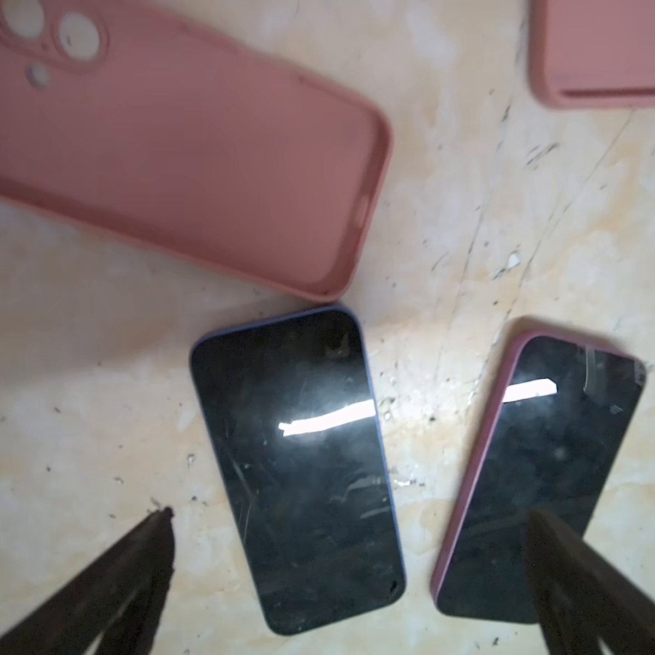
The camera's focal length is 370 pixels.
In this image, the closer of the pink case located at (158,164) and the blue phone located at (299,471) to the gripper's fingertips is the blue phone.
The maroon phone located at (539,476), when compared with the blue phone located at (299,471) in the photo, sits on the right.
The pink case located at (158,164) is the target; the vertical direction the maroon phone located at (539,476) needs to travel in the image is up.
